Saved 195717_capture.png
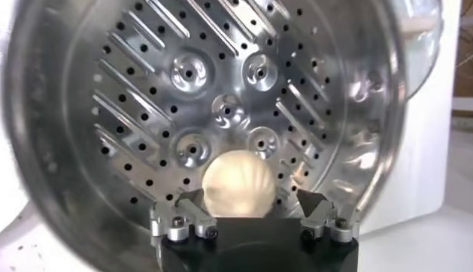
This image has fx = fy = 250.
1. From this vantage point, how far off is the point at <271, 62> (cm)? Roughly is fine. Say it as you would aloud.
Twenty-seven centimetres
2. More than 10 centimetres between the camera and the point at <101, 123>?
Yes
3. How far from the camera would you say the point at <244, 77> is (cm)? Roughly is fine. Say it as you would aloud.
Twenty-six centimetres
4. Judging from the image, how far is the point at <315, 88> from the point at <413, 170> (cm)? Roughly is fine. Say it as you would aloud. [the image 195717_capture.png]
Forty-three centimetres
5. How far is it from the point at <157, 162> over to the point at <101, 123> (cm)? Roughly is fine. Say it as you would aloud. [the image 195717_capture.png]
Seven centimetres
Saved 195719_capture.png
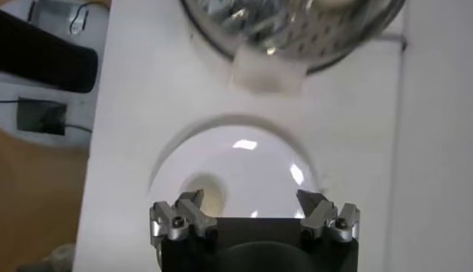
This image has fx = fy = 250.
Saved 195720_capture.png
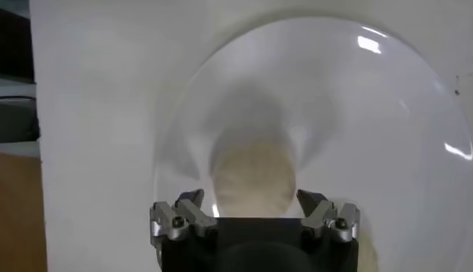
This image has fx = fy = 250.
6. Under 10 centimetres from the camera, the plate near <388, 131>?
No
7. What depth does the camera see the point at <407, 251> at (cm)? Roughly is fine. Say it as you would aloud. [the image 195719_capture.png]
Forty-eight centimetres
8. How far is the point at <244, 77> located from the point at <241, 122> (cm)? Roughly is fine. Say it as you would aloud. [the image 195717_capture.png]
Five centimetres
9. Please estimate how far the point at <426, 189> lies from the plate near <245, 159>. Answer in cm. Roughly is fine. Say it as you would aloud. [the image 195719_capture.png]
Thirty-seven centimetres
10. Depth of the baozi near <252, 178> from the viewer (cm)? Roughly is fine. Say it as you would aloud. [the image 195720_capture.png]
Twenty-five centimetres
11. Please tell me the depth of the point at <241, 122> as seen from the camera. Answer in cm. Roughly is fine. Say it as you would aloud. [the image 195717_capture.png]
Twenty-seven centimetres
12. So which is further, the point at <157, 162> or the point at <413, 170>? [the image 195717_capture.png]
The point at <413, 170>
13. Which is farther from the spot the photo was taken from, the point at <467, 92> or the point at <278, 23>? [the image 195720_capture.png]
The point at <467, 92>
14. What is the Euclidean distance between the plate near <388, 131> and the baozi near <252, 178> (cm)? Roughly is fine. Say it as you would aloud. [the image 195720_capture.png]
Fifteen centimetres
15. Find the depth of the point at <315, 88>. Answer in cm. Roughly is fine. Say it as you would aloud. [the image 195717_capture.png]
Twenty-eight centimetres
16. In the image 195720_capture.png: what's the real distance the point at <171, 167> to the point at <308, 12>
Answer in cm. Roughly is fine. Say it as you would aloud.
Twenty-one centimetres
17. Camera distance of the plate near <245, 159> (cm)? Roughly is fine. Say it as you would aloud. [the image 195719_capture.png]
Forty-five centimetres
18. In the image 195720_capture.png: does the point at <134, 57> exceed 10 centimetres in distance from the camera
Yes
